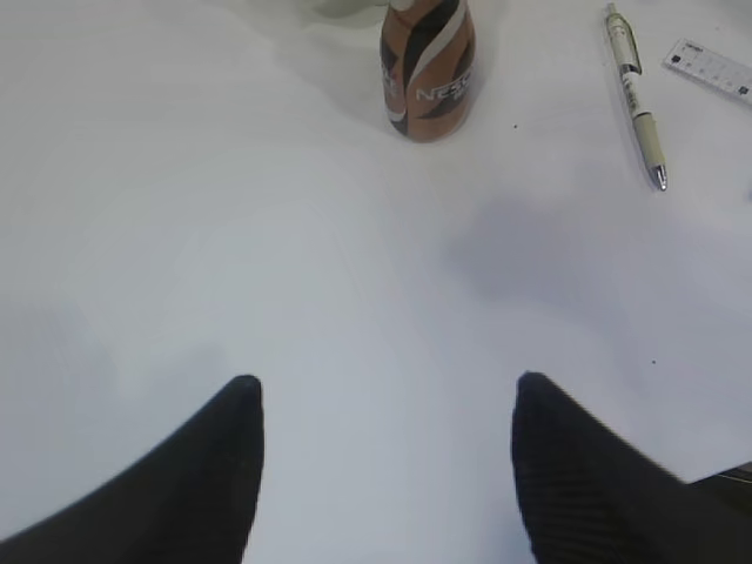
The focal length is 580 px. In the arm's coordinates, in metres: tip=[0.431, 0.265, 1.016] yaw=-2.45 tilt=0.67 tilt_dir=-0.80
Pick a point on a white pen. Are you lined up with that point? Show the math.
White pen: at (619, 29)
Spot straight below the gripper: (405, 432)
Gap right in the image: about 0.153 m
Gap up in the image: about 0.277 m
Image right, in the arm's axes = (cos(yaw), sin(yaw)) = (cos(-2.45), sin(-2.45)) = (-0.770, -0.638)
Image up, in the arm's axes = (-sin(yaw), cos(yaw)) = (0.638, -0.770)
Move = gap right * image right + gap up * image up = 0.153 * (-0.770, -0.638) + 0.277 * (0.638, -0.770) = (0.059, -0.311) m
New position = tip + move = (0.431, 0.265) + (0.059, -0.311) = (0.490, -0.046) m
Distance to move = sqrt(0.059^2 + (-0.311)^2) = 0.317 m
Lined up (within 0.02 m)? 0.317 >= 0.02, so no
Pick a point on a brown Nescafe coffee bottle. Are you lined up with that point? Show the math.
Brown Nescafe coffee bottle: at (427, 34)
Spot straight below the gripper: (405, 432)
Gap right in the image: about 0.013 m
Gap up in the image: about 0.197 m
Image right, in the arm's axes = (cos(yaw), sin(yaw)) = (cos(-2.45), sin(-2.45)) = (-0.770, -0.638)
Image up, in the arm's axes = (-sin(yaw), cos(yaw)) = (0.638, -0.770)
Move = gap right * image right + gap up * image up = 0.013 * (-0.770, -0.638) + 0.197 * (0.638, -0.770) = (0.116, -0.160) m
New position = tip + move = (0.431, 0.265) + (0.116, -0.160) = (0.547, 0.105) m
Distance to move = sqrt(0.116^2 + (-0.160)^2) = 0.198 m
Lined up (within 0.02 m)? 0.198 >= 0.02, so no
